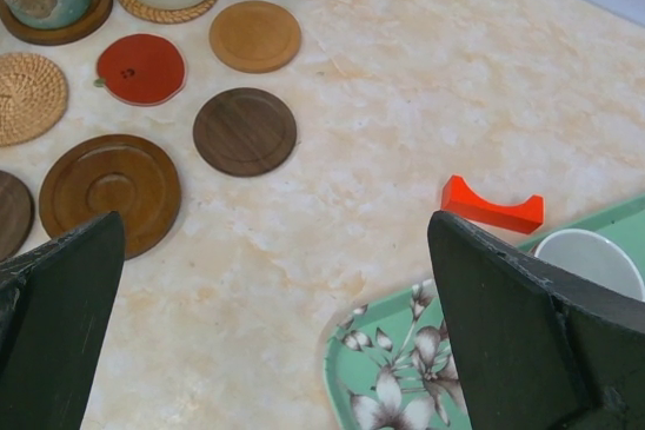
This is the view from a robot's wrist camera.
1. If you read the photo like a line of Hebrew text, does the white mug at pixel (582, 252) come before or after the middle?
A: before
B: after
A
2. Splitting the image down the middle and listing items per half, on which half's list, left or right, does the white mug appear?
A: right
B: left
A
